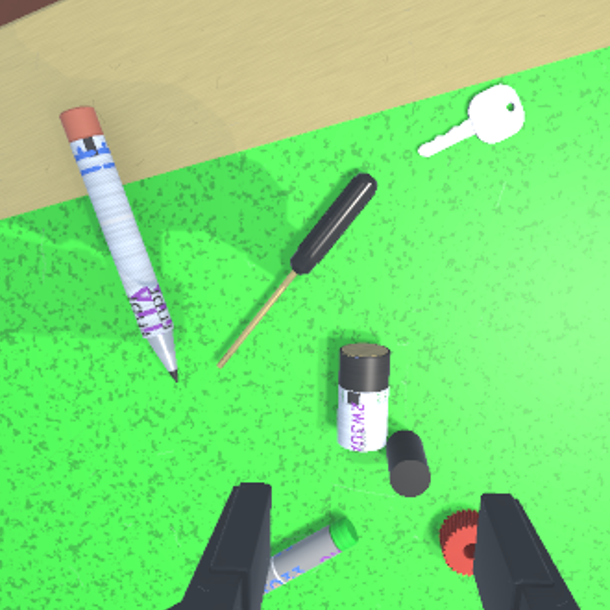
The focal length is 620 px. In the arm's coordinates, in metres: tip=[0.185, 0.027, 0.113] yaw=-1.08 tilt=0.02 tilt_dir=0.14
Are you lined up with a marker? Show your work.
Marker: at (311, 553)
Spot straight below the gripper: (363, 367)
Gap right in the picture ≈ -0.023 m
Gap up in the picture ≈ -0.111 m
Picture right, in the arm's axes = (cos(yaw), sin(yaw)) = (cos(-1.08), sin(-1.08)) = (0.471, -0.882)
Picture up, in the arm's axes = (-sin(yaw), cos(yaw)) = (0.882, 0.471)
Move = gap right × picture right + gap up × picture up = -0.023 × (0.471, -0.882) + (-0.111) × (0.882, 0.471) = (-0.109, -0.032) m
New position = tip + move = (0.185, 0.027) + (-0.109, -0.032) = (0.076, -0.005) m
Distance to move = √((-0.109)² + (-0.032)²) = 0.114 m
Lined up (within 0.02 m)? 0.114 ≥ 0.02, so no
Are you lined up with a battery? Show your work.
Battery: at (363, 396)
Spot straight below the gripper: (363, 367)
Gap right in the picture ≈ 0.001 m
Gap up in the picture ≈ -0.015 m
Picture right, in the arm's axes = (cos(yaw), sin(yaw)) = (cos(-1.08), sin(-1.08)) = (0.471, -0.882)
Picture up, in the arm's axes = (-sin(yaw), cos(yaw)) = (0.882, 0.471)
Move = gap right × picture right + gap up × picture up = 0.001 × (0.471, -0.882) + (-0.015) × (0.882, 0.471) = (-0.013, -0.008) m
New position = tip + move = (0.185, 0.027) + (-0.013, -0.008) = (0.172, 0.019) m
Distance to move = √((-0.013)² + (-0.008)²) = 0.015 m
Lined up (within 0.02 m)? 0.015 < 0.02, so yes
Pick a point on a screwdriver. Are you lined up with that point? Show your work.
Screwdriver: at (318, 243)
Spot straight below the gripper: (363, 367)
Gap right in the picture ≈ -0.024 m
Gap up in the picture ≈ 0.058 m
Picture right, in the arm's axes = (cos(yaw), sin(yaw)) = (cos(-1.08), sin(-1.08)) = (0.471, -0.882)
Picture up, in the arm's axes = (-sin(yaw), cos(yaw)) = (0.882, 0.471)
Move = gap right × picture right + gap up × picture up = -0.024 × (0.471, -0.882) + 0.058 × (0.882, 0.471) = (0.040, 0.048) m
New position = tip + move = (0.185, 0.027) + (0.040, 0.048) = (0.225, 0.075) m
Distance to move = √(0.040² + 0.048²) = 0.062 m
Lined up (within 0.02 m)? 0.062 ≥ 0.02, so no
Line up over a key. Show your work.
Key: at (483, 121)
Spot straight below the gripper: (363, 367)
Gap right in the picture ≈ 0.052 m
Gap up in the picture ≈ 0.118 m
Picture right, in the arm's axes = (cos(yaw), sin(yaw)) = (cos(-1.08), sin(-1.08)) = (0.471, -0.882)
Picture up, in the arm's axes = (-sin(yaw), cos(yaw)) = (0.882, 0.471)
Move = gap right × picture right + gap up × picture up = 0.052 × (0.471, -0.882) + 0.118 × (0.882, 0.471) = (0.129, 0.010) m
New position = tip + move = (0.185, 0.027) + (0.129, 0.010) = (0.314, 0.037) m
Distance to move = √(0.129² + 0.010²) = 0.129 m
Lined up already (within 0.02 m)? 0.129 ≥ 0.02, so no
